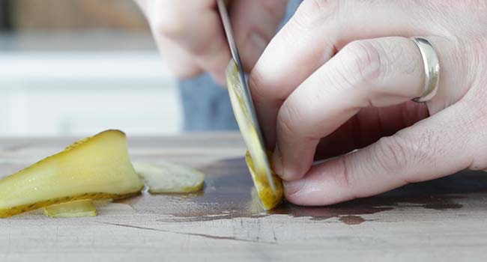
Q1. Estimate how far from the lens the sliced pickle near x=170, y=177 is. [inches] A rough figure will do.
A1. 17 inches

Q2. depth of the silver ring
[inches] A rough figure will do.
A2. 14 inches

